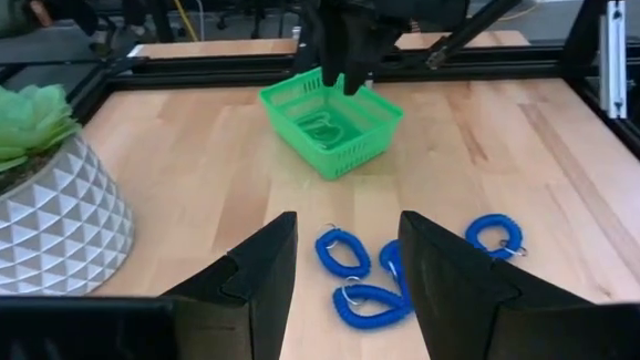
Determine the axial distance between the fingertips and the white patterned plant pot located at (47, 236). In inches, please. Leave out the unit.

5.4

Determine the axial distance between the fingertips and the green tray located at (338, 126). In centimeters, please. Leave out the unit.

37.1

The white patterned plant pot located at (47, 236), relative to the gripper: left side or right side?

left

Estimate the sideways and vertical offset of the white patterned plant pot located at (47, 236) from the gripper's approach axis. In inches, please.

left 8.5, down 3.3

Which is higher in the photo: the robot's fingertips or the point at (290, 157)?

the point at (290, 157)

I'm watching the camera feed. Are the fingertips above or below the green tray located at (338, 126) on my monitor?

below

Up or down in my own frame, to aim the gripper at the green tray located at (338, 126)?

down

